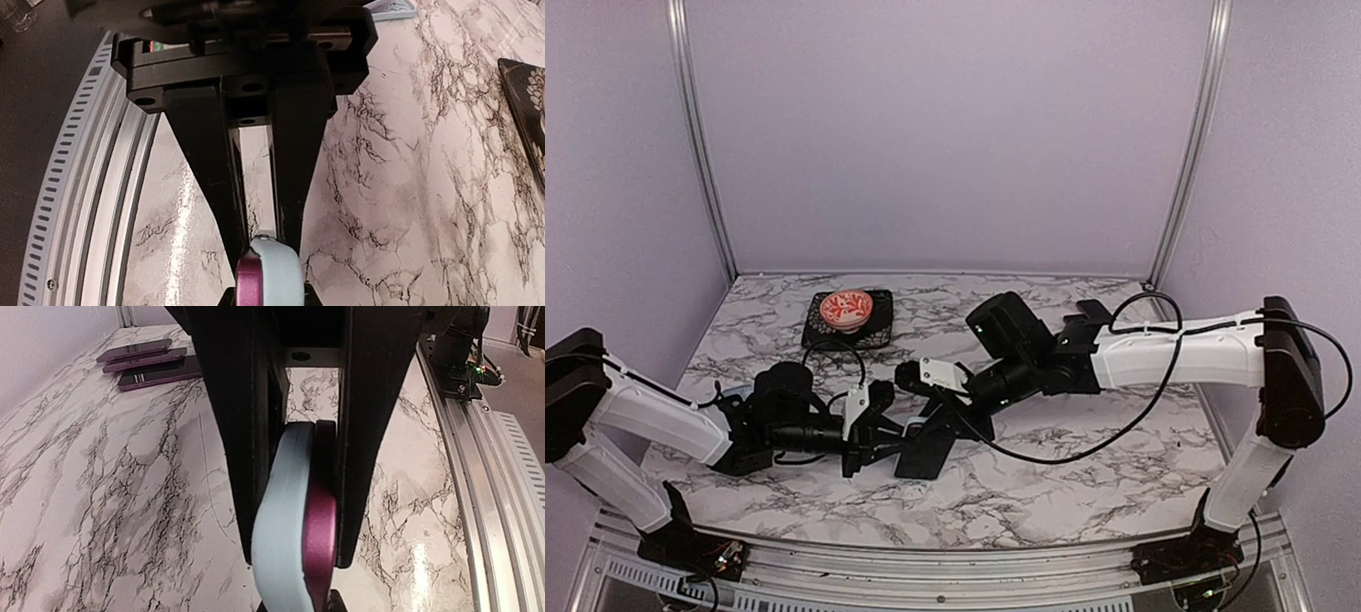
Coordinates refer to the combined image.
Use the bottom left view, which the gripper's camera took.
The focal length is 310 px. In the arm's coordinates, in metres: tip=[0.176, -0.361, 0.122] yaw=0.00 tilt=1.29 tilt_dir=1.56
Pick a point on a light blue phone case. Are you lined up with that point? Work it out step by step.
Light blue phone case: at (278, 529)
Going straight down, the gripper lands at: (300, 604)
Offset right in the image ≈ -0.005 m
Offset up in the image ≈ 0.001 m
Image right, in the arm's axes = (cos(yaw), sin(yaw)) = (cos(0.00), sin(0.00)) = (1.000, 0.000)
Image up, in the arm's axes = (-sin(yaw), cos(yaw)) = (0.000, 1.000)
Move = offset right · image right + offset up · image up = -0.005 · (1.000, 0.000) + 0.001 · (0.000, 1.000) = (-0.005, 0.001) m
New position = tip + move = (0.176, -0.361) + (-0.005, 0.001) = (0.171, -0.360) m
Distance to move = √((-0.005)² + 0.001²) = 0.005 m
Lined up (within 0.02 m)? 0.005 < 0.02, so yes
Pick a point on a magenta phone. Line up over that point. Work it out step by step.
Magenta phone: at (321, 524)
Going straight down, the gripper lands at: (300, 604)
Offset right in the image ≈ 0.005 m
Offset up in the image ≈ 0.004 m
Image right, in the arm's axes = (cos(yaw), sin(yaw)) = (cos(0.00), sin(0.00)) = (1.000, 0.000)
Image up, in the arm's axes = (-sin(yaw), cos(yaw)) = (0.000, 1.000)
Move = offset right · image right + offset up · image up = 0.005 · (1.000, 0.000) + 0.004 · (0.000, 1.000) = (0.005, 0.004) m
New position = tip + move = (0.176, -0.361) + (0.005, 0.004) = (0.181, -0.357) m
Distance to move = √(0.005² + 0.004²) = 0.006 m
Lined up to begin with (within 0.02 m)? 0.006 < 0.02, so yes
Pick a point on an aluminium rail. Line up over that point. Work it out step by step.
Aluminium rail: at (511, 493)
Going straight down, the gripper lands at: (300, 604)
Offset right in the image ≈ 0.221 m
Offset up in the image ≈ 0.131 m
Image right, in the arm's axes = (cos(yaw), sin(yaw)) = (cos(0.00), sin(0.00)) = (1.000, 0.000)
Image up, in the arm's axes = (-sin(yaw), cos(yaw)) = (0.000, 1.000)
Move = offset right · image right + offset up · image up = 0.221 · (1.000, 0.000) + 0.131 · (0.000, 1.000) = (0.221, 0.131) m
New position = tip + move = (0.176, -0.361) + (0.221, 0.131) = (0.397, -0.230) m
Distance to move = √(0.221² + 0.131²) = 0.257 m
Lined up to begin with (within 0.02 m)? 0.257 ≥ 0.02, so no
